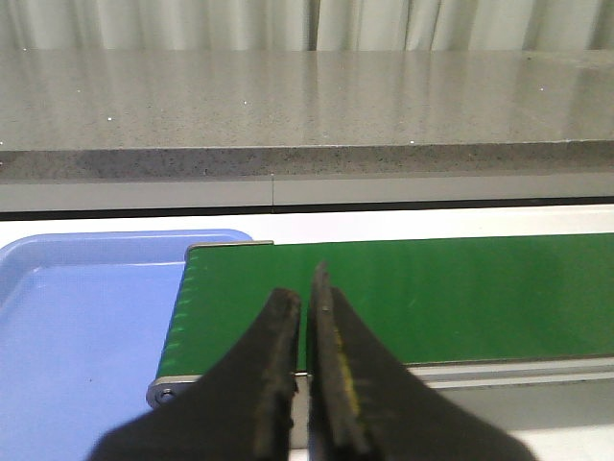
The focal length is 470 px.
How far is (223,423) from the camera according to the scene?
0.062 metres

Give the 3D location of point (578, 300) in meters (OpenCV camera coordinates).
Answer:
(0.209, 0.070, 0.367)

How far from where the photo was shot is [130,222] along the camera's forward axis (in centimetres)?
59.5

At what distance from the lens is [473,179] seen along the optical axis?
60.9cm

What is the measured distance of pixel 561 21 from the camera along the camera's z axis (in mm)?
1114

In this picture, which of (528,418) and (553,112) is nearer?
(528,418)

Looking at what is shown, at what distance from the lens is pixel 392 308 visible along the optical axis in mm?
357

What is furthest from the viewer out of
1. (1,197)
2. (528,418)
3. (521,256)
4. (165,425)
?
(1,197)

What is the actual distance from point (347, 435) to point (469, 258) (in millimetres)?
376

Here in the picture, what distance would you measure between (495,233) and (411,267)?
0.229 m

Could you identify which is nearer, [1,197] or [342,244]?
[342,244]

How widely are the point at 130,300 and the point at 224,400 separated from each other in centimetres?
42.9

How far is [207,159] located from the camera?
0.573m

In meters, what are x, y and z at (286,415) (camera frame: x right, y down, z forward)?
(-0.004, 0.035, 0.081)

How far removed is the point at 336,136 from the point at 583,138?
12.67 inches

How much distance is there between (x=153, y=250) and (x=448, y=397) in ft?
1.087

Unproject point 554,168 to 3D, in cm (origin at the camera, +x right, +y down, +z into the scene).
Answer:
(31.7, -5.2, 61.0)

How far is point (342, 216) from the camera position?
24.29 inches

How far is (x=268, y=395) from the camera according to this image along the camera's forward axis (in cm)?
7.0

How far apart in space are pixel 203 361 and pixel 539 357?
223 mm

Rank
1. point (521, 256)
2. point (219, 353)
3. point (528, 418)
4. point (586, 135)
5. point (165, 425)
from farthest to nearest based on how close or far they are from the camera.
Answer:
point (586, 135)
point (521, 256)
point (528, 418)
point (219, 353)
point (165, 425)

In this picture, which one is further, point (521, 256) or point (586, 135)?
point (586, 135)

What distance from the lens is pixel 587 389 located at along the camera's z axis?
0.360m
